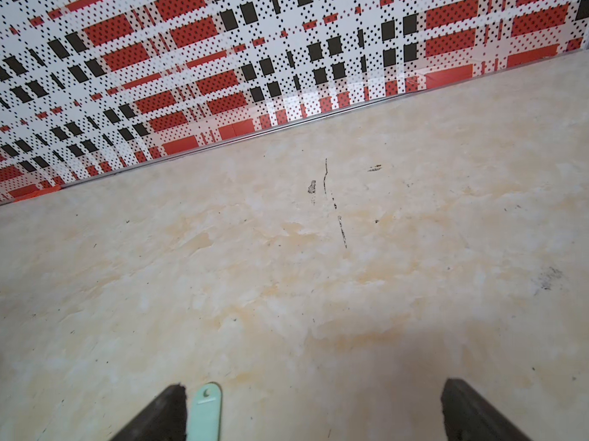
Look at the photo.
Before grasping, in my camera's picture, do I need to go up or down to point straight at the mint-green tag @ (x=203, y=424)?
Down.
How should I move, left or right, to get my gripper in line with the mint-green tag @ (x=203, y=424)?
Left.
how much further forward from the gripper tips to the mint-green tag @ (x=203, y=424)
Approximately 6.6cm.
